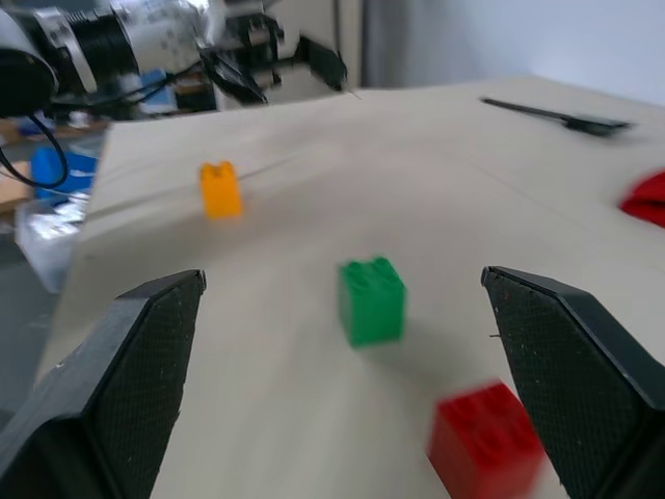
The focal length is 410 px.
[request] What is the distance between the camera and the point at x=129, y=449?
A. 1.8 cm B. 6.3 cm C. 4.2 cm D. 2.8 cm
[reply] B. 6.3 cm
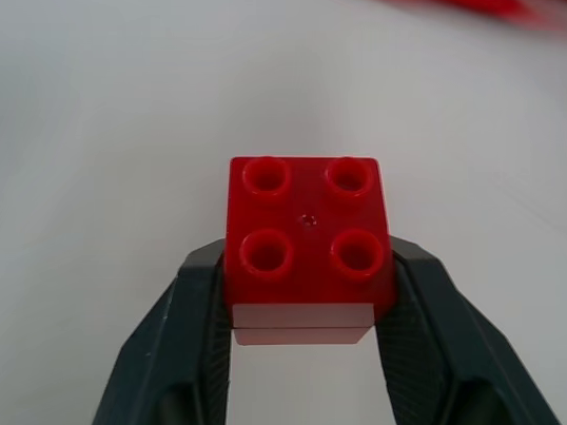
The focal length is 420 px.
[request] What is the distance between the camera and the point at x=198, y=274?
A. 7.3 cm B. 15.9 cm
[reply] A. 7.3 cm
